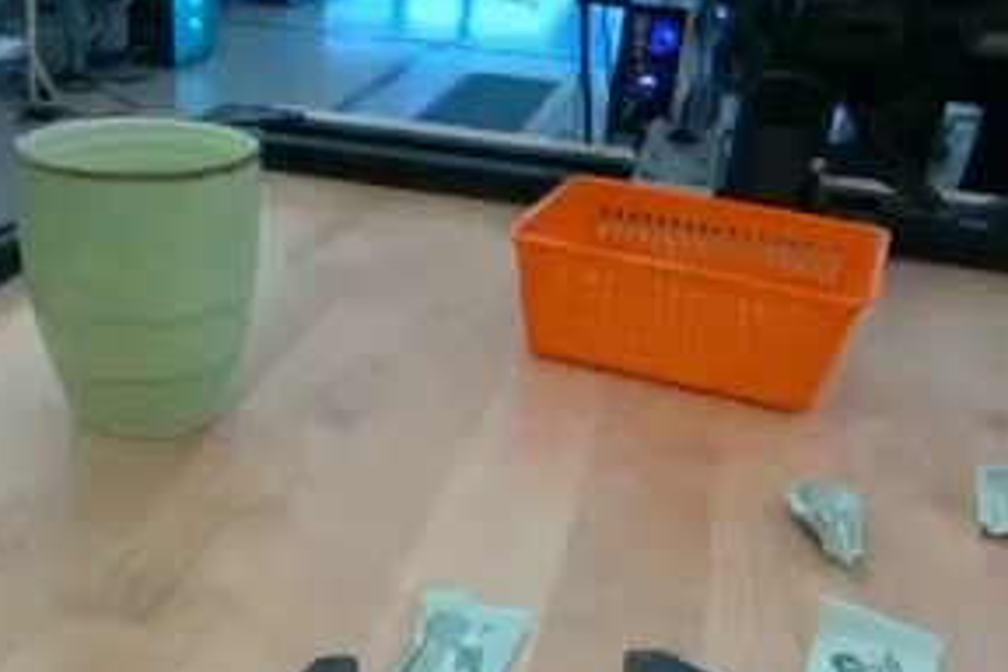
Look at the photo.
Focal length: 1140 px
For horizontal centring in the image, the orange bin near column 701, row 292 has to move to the left.
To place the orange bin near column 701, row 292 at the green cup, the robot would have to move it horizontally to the left in the image.
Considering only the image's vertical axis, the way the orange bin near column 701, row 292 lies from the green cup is down.
